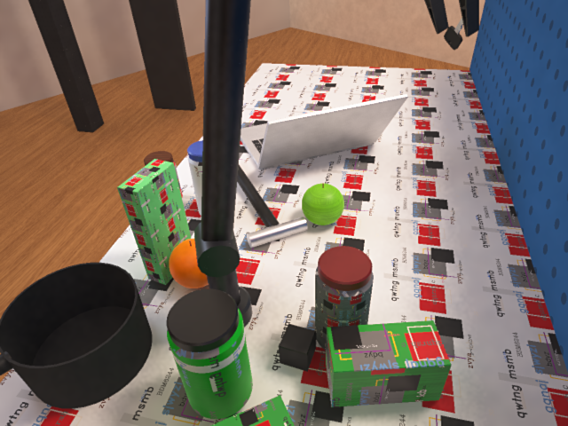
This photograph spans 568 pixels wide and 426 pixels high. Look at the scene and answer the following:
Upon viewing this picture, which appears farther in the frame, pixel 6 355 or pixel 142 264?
pixel 142 264

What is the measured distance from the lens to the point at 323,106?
1.237 metres

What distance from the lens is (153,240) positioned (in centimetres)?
63.4

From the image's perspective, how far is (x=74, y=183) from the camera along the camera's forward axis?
82.94 inches

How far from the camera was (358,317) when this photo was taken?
524mm

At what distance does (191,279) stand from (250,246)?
0.144m

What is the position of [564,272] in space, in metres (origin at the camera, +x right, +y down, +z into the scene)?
(0.390, 0.083, 0.581)

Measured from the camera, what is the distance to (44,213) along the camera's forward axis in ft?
6.274

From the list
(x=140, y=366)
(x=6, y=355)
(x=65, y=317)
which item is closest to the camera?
(x=6, y=355)

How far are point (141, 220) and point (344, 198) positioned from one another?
0.421 m

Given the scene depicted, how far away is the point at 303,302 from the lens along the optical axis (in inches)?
25.65

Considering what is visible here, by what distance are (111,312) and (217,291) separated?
265 mm

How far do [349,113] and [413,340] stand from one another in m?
0.497

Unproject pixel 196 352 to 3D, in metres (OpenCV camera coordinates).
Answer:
(-0.090, 0.144, 0.431)

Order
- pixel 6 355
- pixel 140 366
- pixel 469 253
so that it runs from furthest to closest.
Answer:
1. pixel 469 253
2. pixel 140 366
3. pixel 6 355

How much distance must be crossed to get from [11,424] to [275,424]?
0.340 metres

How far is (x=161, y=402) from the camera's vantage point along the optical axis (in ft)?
1.745

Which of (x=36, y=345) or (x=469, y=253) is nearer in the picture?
(x=36, y=345)

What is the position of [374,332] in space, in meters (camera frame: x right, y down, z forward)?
(0.111, 0.146, 0.510)

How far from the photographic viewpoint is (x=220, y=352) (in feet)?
1.423

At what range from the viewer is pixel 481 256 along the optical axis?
71.3 centimetres

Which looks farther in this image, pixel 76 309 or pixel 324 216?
pixel 324 216

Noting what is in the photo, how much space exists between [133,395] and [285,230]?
0.358 meters
